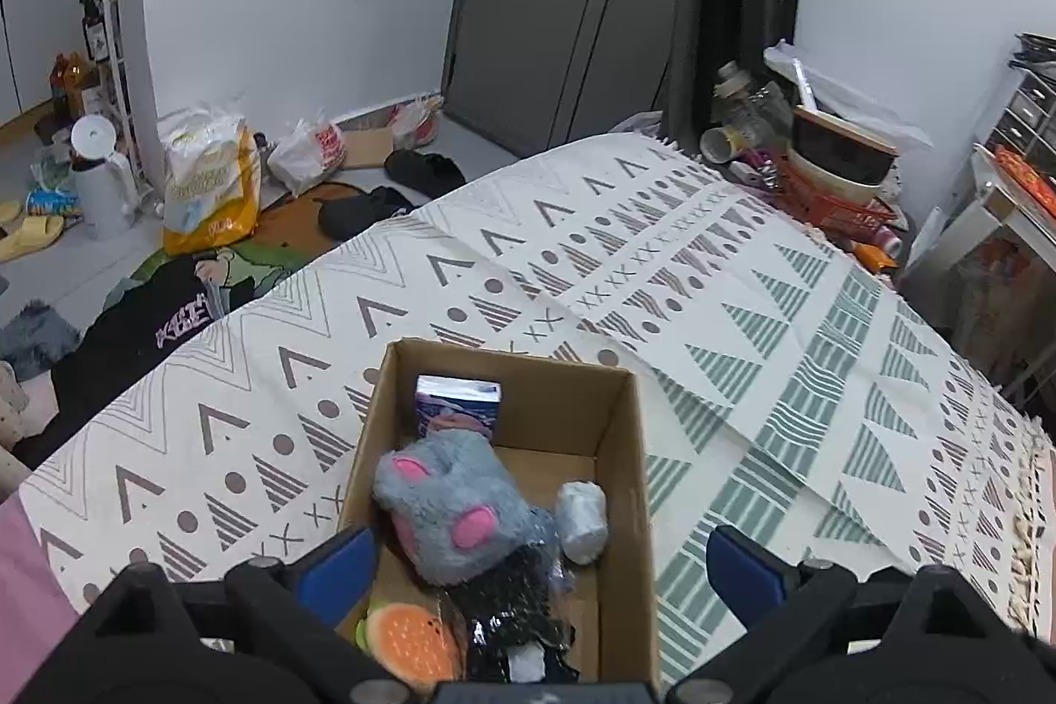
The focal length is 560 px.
Operator: Would the grey plush toy turn out too wide for fingers spreading to 100 mm?
Robot: No.
Operator: How far should the box at pixel 567,418 move left/right, up/down and forward/back, in the camera's frame, to reach where the grey plush toy at pixel 459,513 is? Give it in millimetres. Count right and down and forward as positive.
Robot: [-58, 44, -101]
